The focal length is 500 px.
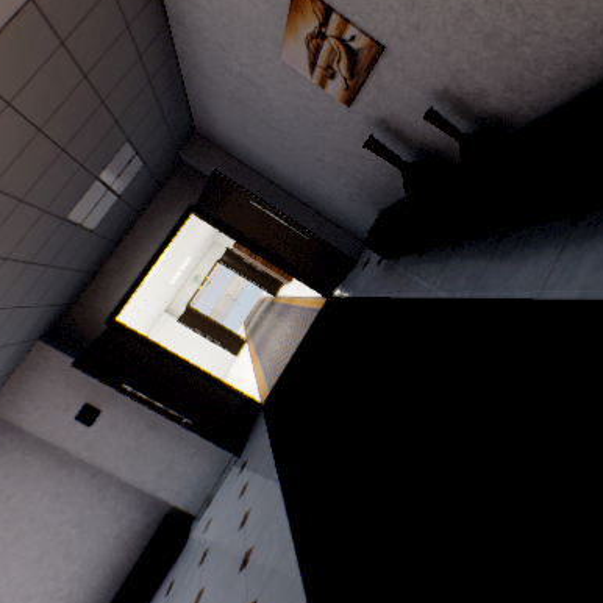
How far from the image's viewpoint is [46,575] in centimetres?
758

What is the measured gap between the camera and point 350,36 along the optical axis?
2.84 m

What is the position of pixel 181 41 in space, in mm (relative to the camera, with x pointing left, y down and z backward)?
(1070, -2395, -4504)

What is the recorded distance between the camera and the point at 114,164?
5.39 m

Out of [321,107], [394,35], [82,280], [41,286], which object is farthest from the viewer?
[82,280]

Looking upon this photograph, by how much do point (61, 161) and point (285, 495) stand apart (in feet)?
10.8

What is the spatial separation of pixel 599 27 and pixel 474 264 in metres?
1.75

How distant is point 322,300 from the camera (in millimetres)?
8379

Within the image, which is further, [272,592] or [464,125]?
[272,592]

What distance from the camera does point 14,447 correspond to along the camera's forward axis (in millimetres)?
7494

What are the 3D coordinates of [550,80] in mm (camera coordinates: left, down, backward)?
(-1230, -1093, -2202)

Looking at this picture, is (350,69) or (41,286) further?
(41,286)

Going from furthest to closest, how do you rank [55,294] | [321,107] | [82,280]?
[82,280] → [55,294] → [321,107]

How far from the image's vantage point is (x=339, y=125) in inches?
164

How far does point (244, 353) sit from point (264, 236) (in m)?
9.68

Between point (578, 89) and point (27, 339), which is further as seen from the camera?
point (27, 339)

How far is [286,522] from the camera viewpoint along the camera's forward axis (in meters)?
4.01

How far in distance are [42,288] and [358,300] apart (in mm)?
3459

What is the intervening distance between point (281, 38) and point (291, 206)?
4079 mm

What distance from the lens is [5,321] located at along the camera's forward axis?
562 cm

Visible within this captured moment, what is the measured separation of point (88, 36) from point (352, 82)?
5.91 ft

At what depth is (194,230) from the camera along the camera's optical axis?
42.9 feet

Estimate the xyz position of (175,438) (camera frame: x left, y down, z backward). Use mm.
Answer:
(1605, 1759, -7326)
